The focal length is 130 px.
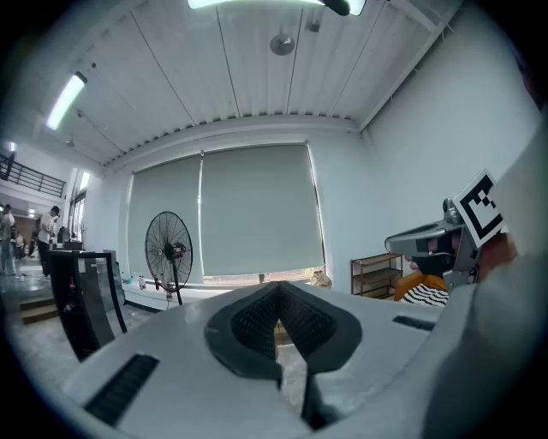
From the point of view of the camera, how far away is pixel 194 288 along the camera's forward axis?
1.639 m

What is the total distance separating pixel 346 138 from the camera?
5.984 feet

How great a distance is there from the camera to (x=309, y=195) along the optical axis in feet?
6.074

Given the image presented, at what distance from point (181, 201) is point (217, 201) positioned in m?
0.649

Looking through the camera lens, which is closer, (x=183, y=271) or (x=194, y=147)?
(x=183, y=271)

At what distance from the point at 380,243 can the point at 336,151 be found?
1550mm

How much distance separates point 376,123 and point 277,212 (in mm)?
2201

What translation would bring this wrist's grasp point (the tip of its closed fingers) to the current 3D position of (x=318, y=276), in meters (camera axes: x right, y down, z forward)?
(0.550, 0.720, 1.448)

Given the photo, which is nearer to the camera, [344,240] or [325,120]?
[344,240]

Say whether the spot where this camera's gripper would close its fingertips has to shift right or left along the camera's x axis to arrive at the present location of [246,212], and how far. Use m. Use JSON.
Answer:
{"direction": "left", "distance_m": 0.418}

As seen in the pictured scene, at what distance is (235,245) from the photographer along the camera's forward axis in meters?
1.705

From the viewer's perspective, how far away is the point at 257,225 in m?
1.757

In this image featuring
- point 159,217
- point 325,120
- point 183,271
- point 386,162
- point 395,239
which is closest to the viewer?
point 395,239

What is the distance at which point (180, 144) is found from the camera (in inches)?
67.35

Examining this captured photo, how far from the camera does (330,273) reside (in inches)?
61.62

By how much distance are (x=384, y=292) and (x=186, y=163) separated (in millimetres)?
3797

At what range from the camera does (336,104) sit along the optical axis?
1.494m

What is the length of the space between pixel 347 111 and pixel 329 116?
0.319 metres

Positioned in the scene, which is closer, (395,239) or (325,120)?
(395,239)

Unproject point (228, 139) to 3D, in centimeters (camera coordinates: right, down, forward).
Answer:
(-72.6, -120.3, 174.3)

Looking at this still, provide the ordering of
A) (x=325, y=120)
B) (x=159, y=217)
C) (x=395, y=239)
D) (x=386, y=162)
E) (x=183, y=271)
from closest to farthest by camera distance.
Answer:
(x=395, y=239) → (x=159, y=217) → (x=183, y=271) → (x=386, y=162) → (x=325, y=120)

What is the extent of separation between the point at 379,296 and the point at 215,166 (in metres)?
3.212

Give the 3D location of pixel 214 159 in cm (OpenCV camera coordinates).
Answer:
(-99.0, -93.6, 188.3)

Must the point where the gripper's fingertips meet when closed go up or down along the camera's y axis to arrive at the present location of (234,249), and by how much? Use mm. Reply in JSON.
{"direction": "down", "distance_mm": 392}

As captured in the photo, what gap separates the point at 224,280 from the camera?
68.30 inches

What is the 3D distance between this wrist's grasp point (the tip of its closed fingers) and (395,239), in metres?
0.203

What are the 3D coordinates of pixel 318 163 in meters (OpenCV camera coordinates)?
(0.610, -0.776, 1.719)
